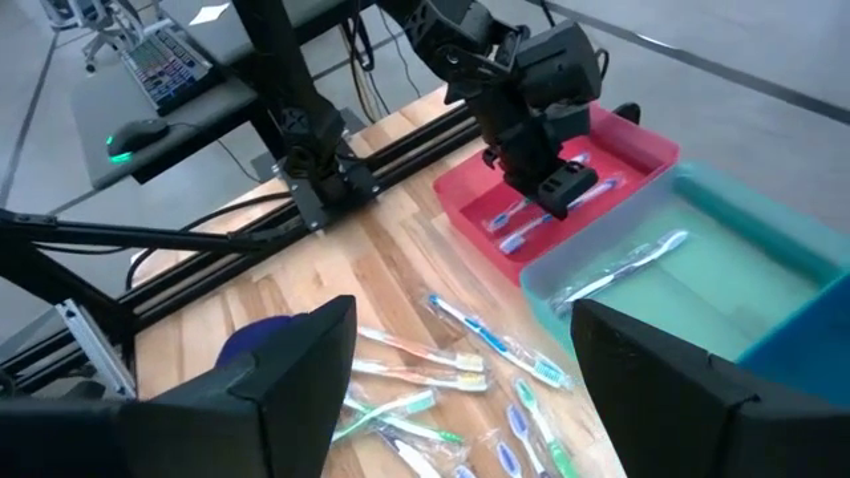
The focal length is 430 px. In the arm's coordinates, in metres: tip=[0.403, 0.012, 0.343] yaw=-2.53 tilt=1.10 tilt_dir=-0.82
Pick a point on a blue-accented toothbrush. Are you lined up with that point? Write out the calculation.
Blue-accented toothbrush: at (545, 372)
Going straight down, the gripper lands: below the image
Offset right in the image: about 0.025 m
Offset up in the image: about 0.133 m
Image right, in the arm's axes = (cos(yaw), sin(yaw)) = (cos(-2.53), sin(-2.53)) = (-0.819, -0.574)
Image up, in the arm's axes = (-sin(yaw), cos(yaw)) = (0.574, -0.819)
Move = offset right * image right + offset up * image up = 0.025 * (-0.819, -0.574) + 0.133 * (0.574, -0.819) = (0.056, -0.123) m
Goal = tip + move = (0.403, 0.012) + (0.056, -0.123) = (0.459, -0.111) m
Distance to move = sqrt(0.056^2 + (-0.123)^2) = 0.135 m
Lined up (within 0.02 m)? 0.135 >= 0.02, so no
